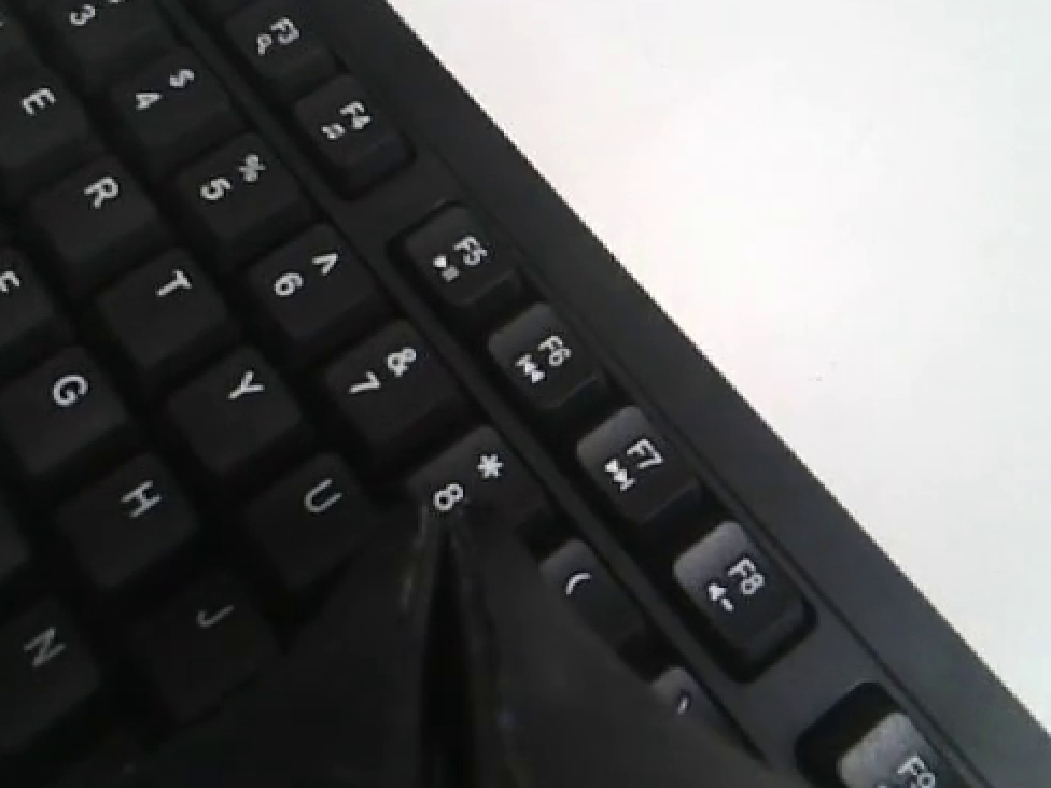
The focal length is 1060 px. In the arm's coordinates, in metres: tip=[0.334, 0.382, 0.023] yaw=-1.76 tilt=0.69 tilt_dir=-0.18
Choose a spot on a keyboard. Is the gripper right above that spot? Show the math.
Keyboard: at (149, 274)
Where the gripper would land: (438, 641)
Gap right in the image: about -0.041 m
Gap up in the image: about 0.049 m
Image right, in the arm's axes = (cos(yaw), sin(yaw)) = (cos(-1.76), sin(-1.76)) = (-0.188, -0.982)
Image up, in the arm's axes = (-sin(yaw), cos(yaw)) = (0.982, -0.188)
Move = gap right * image right + gap up * image up = -0.041 * (-0.188, -0.982) + 0.049 * (0.982, -0.188) = (0.056, 0.031) m
Goal = tip + move = (0.334, 0.382) + (0.056, 0.031) = (0.390, 0.413) m
Distance to move = sqrt(0.056^2 + 0.031^2) = 0.064 m
Lined up (within 0.02 m)? 0.064 >= 0.02, so no
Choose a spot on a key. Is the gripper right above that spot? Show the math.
Key: at (315, 293)
Where the gripper would land: (438, 641)
Gap right in the image: about -0.018 m
Gap up in the image: about 0.046 m
Image right, in the arm's axes = (cos(yaw), sin(yaw)) = (cos(-1.76), sin(-1.76)) = (-0.188, -0.982)
Image up, in the arm's axes = (-sin(yaw), cos(yaw)) = (0.982, -0.188)
Move = gap right * image right + gap up * image up = -0.018 * (-0.188, -0.982) + 0.046 * (0.982, -0.188) = (0.049, 0.009) m
Goal = tip + move = (0.334, 0.382) + (0.049, 0.009) = (0.383, 0.391) m
Distance to move = sqrt(0.049^2 + 0.009^2) = 0.050 m
Lined up (within 0.02 m)? 0.050 >= 0.02, so no
